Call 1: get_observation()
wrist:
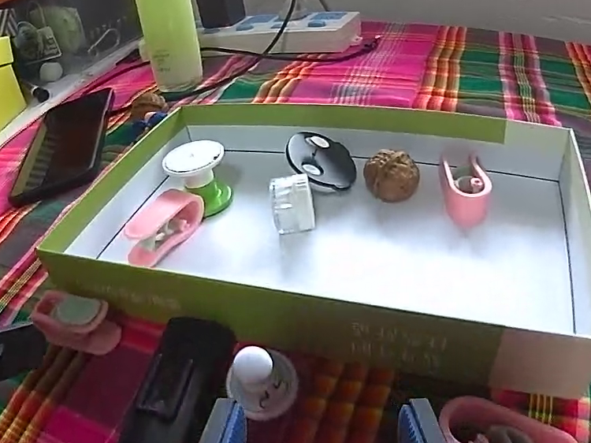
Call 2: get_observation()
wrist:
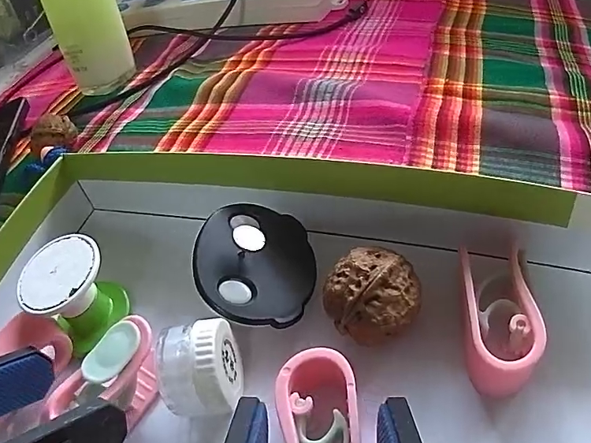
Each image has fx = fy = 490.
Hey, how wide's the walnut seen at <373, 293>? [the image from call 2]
I'd estimate 2.8 cm.
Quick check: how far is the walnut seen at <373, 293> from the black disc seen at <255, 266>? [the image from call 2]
My estimate is 4.2 cm.
